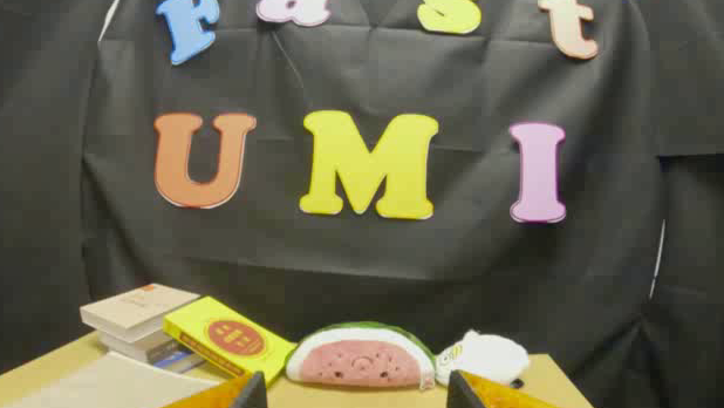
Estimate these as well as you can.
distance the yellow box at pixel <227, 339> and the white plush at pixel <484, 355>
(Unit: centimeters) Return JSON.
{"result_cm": 51.4}
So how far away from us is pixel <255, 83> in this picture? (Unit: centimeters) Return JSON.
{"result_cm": 101.1}
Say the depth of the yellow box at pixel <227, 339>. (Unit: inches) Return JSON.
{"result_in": 27.4}
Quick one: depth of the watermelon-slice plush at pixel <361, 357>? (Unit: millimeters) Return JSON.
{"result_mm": 662}
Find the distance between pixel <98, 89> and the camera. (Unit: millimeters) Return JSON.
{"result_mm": 997}
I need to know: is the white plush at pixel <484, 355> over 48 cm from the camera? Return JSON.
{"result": true}
